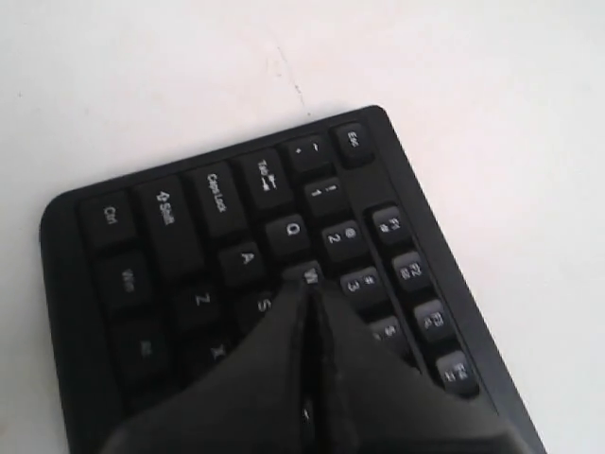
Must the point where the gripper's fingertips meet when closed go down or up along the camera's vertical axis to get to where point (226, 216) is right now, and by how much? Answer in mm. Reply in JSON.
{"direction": "up", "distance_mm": 31}

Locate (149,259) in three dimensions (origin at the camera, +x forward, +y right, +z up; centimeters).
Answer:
(16.2, -5.3, -1.8)

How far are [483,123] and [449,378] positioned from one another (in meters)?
0.12

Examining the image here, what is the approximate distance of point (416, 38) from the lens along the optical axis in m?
0.23

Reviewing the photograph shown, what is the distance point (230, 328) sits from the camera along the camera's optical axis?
0.16 m

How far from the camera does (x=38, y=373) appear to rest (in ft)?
0.53

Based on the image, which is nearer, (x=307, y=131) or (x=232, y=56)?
(x=307, y=131)

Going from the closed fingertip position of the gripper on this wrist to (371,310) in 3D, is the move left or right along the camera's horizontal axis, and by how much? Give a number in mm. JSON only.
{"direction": "right", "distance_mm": 23}

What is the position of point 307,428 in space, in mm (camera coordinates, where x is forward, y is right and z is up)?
(149, 2, -70)

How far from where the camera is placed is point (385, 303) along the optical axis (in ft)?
0.54

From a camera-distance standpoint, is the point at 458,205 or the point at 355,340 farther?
the point at 458,205

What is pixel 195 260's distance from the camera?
163mm

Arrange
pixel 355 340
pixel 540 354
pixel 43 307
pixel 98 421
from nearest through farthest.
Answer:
pixel 355 340, pixel 98 421, pixel 43 307, pixel 540 354

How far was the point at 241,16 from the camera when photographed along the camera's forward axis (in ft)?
0.73

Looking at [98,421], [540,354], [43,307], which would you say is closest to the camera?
[98,421]

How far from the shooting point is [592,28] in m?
0.25

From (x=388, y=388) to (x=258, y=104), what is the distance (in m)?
0.16

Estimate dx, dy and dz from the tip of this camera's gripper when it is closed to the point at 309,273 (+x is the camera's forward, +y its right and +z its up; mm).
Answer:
(45, 1, 10)

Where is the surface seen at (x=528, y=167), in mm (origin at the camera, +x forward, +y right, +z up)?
(218, 105, 18)

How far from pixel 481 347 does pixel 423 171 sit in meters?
0.08

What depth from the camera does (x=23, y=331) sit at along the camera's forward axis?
0.546 feet

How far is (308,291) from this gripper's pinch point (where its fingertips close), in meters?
0.02

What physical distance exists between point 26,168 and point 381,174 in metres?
0.14

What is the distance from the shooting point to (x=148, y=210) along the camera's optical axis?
167 millimetres

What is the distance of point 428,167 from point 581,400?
11.2cm

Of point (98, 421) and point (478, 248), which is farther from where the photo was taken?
point (478, 248)

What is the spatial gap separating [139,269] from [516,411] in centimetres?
13.7
